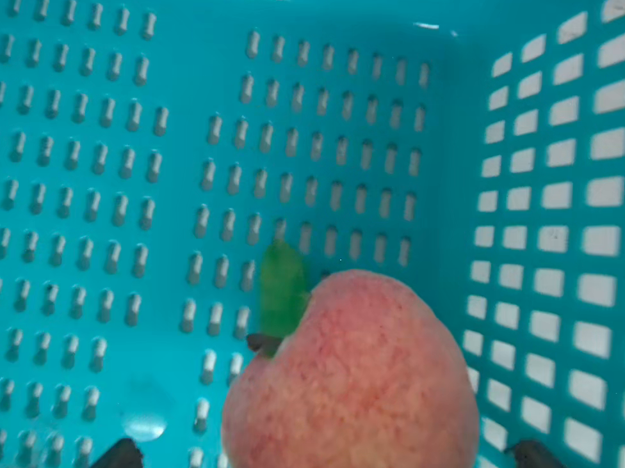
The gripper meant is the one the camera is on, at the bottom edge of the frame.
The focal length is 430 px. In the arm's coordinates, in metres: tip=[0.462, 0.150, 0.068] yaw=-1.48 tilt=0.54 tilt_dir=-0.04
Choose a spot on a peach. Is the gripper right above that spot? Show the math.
Peach: at (349, 424)
Spot straight below the gripper: (322, 466)
Offset right in the picture: about 0.005 m
Offset up in the picture: about 0.011 m
Picture right, in the arm's axes = (cos(yaw), sin(yaw)) = (cos(-1.48), sin(-1.48)) = (0.091, -0.996)
Picture up, in the arm's axes = (-sin(yaw), cos(yaw)) = (0.996, 0.091)
Move = offset right * picture right + offset up * picture up = 0.005 * (0.091, -0.996) + 0.011 * (0.996, 0.091) = (0.011, -0.004) m
Target = tip + move = (0.462, 0.150) + (0.011, -0.004) = (0.473, 0.146) m
Length of the move = sqrt(0.011^2 + (-0.004)^2) = 0.012 m
Lined up (within 0.02 m)? 0.012 < 0.02, so yes
